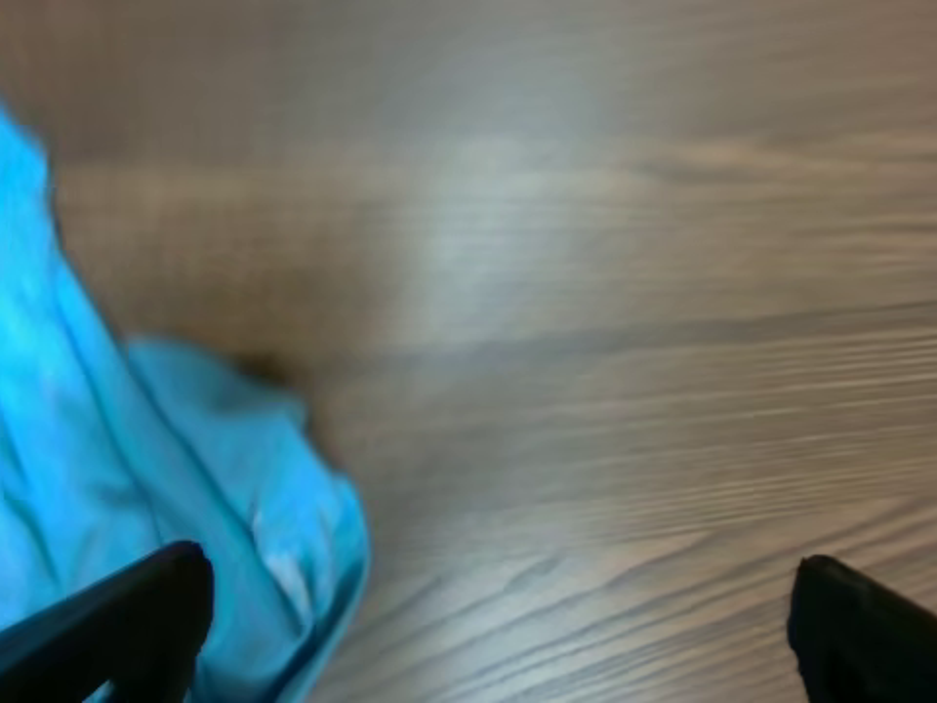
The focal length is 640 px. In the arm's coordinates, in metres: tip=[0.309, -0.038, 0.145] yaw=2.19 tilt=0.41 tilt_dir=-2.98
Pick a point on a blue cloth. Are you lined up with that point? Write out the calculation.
Blue cloth: pixel (81, 450)
Where the gripper would land: (427, 406)
Offset right in the image: about -0.121 m
Offset up in the image: about -0.012 m
Image right, in the arm's axes = (cos(yaw), sin(yaw)) = (cos(2.19), sin(2.19)) = (-0.580, 0.814)
Image up, in the arm's axes = (-sin(yaw), cos(yaw)) = (-0.814, -0.580)
Move = offset right * image right + offset up * image up = -0.121 * (-0.580, 0.814) + (-0.012) * (-0.814, -0.580) = (0.080, -0.092) m
Target = tip + move = (0.309, -0.038) + (0.080, -0.092) = (0.389, -0.130) m
Distance to move = sqrt(0.080^2 + (-0.092)^2) = 0.122 m
Lined up (within 0.02 m)? 0.122 >= 0.02, so no
